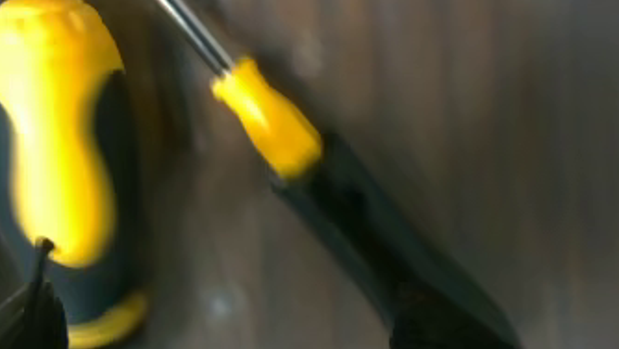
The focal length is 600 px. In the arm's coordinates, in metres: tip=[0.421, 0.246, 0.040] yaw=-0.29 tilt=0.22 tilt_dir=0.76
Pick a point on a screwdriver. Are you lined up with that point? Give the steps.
Screwdriver: pixel (325, 182)
Where the gripper would land: (202, 204)
Error right in the picture ~ 0.027 m
Error up in the picture ~ 0.009 m
Picture right, in the arm's axes = (cos(yaw), sin(yaw)) = (cos(-0.29), sin(-0.29)) = (0.958, -0.286)
Picture up, in the arm's axes = (-sin(yaw), cos(yaw)) = (0.286, 0.958)
Move = error right * picture right + error up * picture up = 0.027 * (0.958, -0.286) + 0.009 * (0.286, 0.958) = (0.028, 0.001) m
Goal = tip + move = (0.421, 0.246) + (0.028, 0.001) = (0.449, 0.247) m
Length of the move = sqrt(0.028**2 + 0.001**2) = 0.028 m
Lined up (within 0.02 m)? 0.028 >= 0.02, so no
